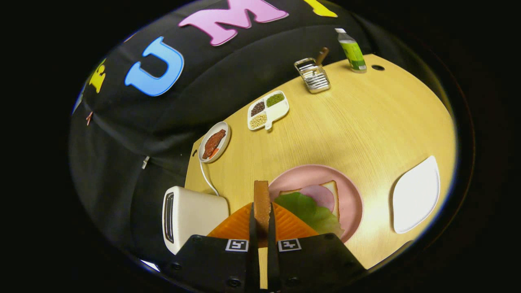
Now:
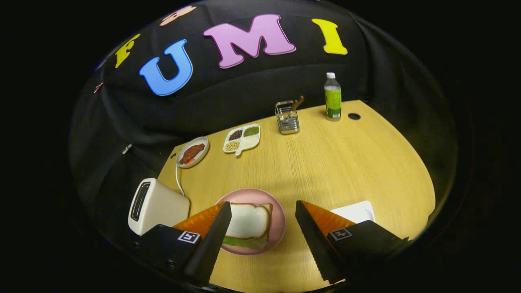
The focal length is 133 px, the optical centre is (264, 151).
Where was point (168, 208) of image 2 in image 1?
[203, 216]
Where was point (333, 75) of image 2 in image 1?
[342, 30]
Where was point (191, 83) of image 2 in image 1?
[187, 70]
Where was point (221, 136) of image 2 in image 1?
[241, 115]
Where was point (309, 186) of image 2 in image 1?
[371, 146]
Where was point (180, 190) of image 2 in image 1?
[211, 190]
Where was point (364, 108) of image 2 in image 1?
[381, 60]
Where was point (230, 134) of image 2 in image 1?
[251, 109]
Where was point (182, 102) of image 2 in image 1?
[184, 93]
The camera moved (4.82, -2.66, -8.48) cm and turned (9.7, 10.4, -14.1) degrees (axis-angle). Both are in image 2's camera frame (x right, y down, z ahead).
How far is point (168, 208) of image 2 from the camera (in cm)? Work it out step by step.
In image 1: (203, 216)
Lens distortion: too large to triangulate
Depth by eye ~ 26.7 cm
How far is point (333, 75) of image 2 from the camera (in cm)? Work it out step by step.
In image 1: (342, 30)
Lens distortion: too large to triangulate
Depth by eye ~ 31.6 cm
